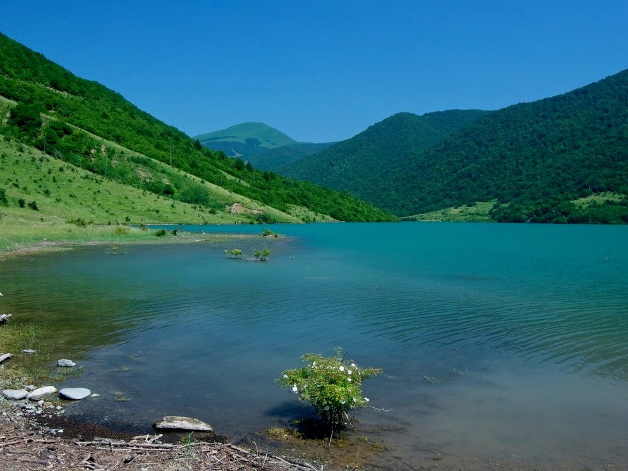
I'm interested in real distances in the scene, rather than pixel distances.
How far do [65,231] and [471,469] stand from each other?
58.6 meters

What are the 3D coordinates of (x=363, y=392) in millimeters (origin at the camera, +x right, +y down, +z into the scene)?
(1209, 3881, 13046)

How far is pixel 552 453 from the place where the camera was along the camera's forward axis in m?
9.95

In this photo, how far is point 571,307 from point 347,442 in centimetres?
1923

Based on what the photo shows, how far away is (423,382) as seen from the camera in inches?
551

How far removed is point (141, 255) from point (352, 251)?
78.2 feet

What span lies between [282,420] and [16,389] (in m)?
6.04

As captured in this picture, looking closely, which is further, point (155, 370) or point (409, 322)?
point (409, 322)

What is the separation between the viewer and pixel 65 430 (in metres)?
9.77

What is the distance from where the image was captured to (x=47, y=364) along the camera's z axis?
1407cm

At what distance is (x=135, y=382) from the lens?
43.1 ft

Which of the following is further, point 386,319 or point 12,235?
point 12,235

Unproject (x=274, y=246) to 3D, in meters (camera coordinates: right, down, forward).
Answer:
(-4.74, 1.31, 63.21)

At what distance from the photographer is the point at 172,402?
11868 mm

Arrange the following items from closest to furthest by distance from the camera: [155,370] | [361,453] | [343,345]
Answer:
[361,453], [155,370], [343,345]

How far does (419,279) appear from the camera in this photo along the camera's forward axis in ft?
115

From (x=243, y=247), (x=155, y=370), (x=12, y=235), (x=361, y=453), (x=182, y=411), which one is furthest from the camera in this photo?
(x=243, y=247)

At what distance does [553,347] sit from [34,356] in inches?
647

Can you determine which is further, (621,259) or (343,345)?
(621,259)

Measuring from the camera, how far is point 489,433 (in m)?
10.8

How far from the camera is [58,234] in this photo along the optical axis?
56503 mm

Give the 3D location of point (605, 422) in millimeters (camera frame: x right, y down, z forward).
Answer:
(6340, 4067, 11563)

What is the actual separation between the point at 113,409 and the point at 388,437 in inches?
229
